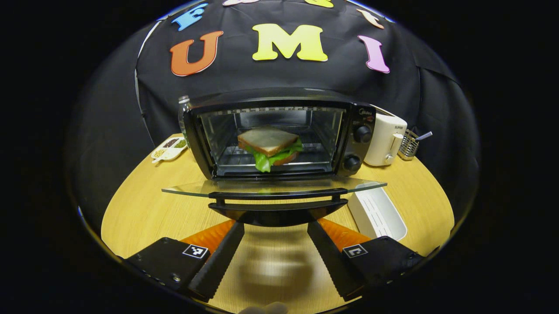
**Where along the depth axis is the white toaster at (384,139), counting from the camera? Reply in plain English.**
It's about 10.1 inches away.

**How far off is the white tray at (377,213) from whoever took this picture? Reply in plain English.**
7.2 inches from the camera.

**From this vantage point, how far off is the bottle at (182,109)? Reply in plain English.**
Approximately 10.9 inches.

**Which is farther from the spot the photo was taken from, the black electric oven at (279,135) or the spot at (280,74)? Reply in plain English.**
The spot at (280,74) is the more distant one.

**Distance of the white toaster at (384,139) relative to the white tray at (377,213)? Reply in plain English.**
It comes to 7.7 inches.

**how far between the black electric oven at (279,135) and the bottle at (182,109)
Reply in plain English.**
approx 10.5 inches

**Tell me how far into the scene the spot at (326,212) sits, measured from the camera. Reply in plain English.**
4.2 inches, roughly.

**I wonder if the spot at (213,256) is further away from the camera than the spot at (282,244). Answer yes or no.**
no

